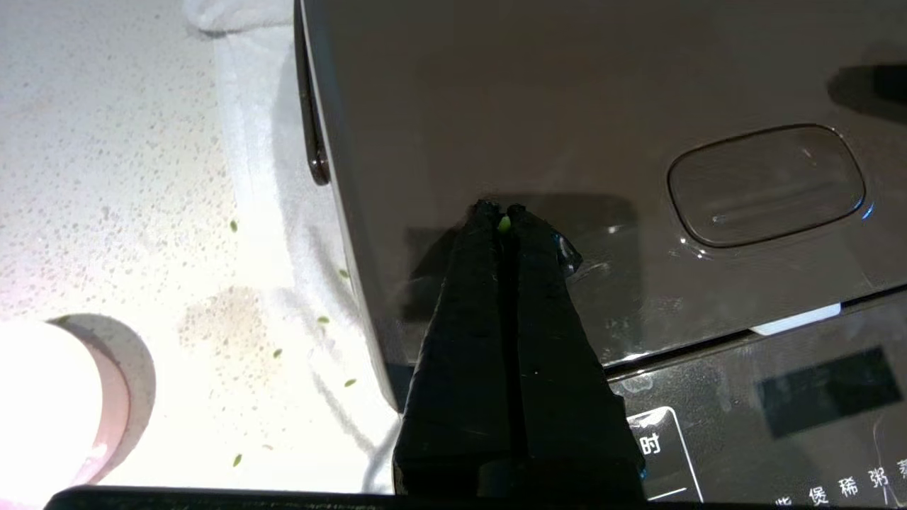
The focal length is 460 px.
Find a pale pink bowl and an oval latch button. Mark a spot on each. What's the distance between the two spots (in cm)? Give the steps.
Pale pink bowl: pixel (63, 411), depth ≈ 31.1 cm
Oval latch button: pixel (765, 183), depth ≈ 15.5 cm
Offset in the image plane ≈ 39.1 cm
Depth offset = 31.1 - 15.5 = 15.6 cm
Total distance = sqrt(offset in the image plane^2 + depth offset^2) = sqrt(39.1^2 + 15.6^2) = 42.1 cm
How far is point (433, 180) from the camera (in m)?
0.184
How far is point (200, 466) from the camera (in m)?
0.310
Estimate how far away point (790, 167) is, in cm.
15.9
